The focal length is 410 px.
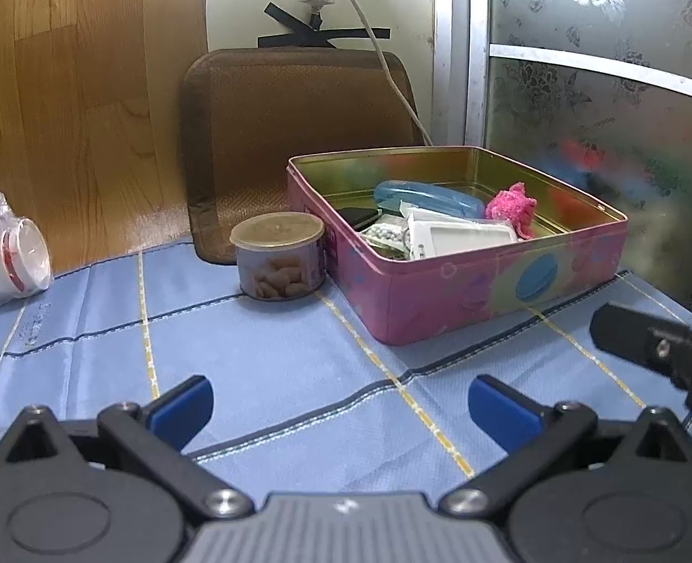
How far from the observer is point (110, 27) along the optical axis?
0.36 meters

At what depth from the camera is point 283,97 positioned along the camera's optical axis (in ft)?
1.62

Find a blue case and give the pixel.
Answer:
[424,197]

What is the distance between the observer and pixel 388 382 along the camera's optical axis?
0.831ft

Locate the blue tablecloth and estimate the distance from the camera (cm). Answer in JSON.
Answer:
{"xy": [282, 374], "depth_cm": 26.1}

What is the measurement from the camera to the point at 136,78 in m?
0.41

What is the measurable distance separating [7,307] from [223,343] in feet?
0.95

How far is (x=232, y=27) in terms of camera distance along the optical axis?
17.58 inches

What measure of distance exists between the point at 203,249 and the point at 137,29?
29.4cm

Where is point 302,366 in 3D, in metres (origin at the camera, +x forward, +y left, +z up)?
(0.267, 0.029, -0.057)

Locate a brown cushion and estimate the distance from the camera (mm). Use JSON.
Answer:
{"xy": [293, 125], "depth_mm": 511}

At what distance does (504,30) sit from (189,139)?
1.707 ft

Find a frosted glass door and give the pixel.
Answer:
[639,98]

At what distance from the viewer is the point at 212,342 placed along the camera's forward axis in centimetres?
29.0

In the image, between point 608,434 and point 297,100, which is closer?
point 608,434

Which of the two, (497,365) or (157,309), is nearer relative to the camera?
(497,365)

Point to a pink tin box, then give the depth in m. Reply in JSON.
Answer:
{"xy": [474, 290], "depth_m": 0.283}

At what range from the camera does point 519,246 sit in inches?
11.02

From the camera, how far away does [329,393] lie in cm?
24.5

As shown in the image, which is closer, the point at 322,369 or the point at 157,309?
the point at 322,369

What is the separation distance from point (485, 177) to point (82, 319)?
0.54m

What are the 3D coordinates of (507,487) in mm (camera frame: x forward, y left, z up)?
(61, -29, -37)
